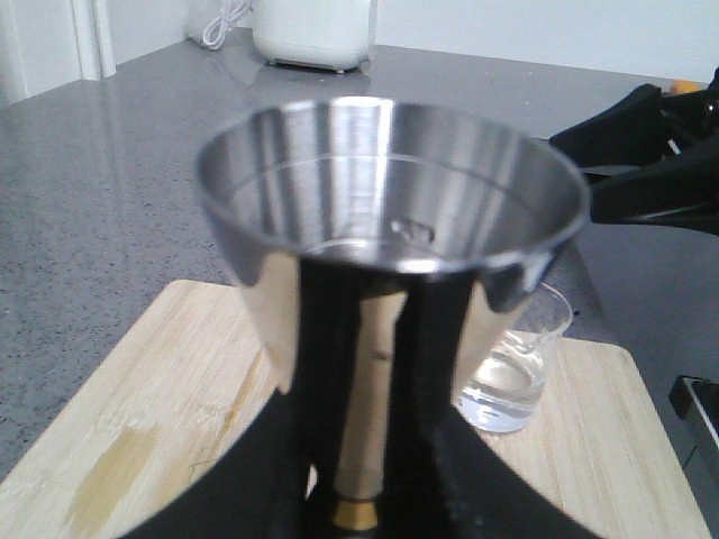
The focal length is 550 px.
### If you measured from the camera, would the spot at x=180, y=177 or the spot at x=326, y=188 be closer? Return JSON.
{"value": "spot at x=326, y=188"}

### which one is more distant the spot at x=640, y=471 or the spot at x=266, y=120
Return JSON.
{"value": "spot at x=640, y=471"}

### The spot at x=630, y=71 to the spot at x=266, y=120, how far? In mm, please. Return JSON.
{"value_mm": 1348}

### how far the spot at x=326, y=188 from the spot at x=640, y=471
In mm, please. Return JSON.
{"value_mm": 218}

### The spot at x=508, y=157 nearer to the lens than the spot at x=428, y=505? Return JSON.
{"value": false}

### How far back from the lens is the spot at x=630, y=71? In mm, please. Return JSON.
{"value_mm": 1243}

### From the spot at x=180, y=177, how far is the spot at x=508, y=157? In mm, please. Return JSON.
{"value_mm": 467}

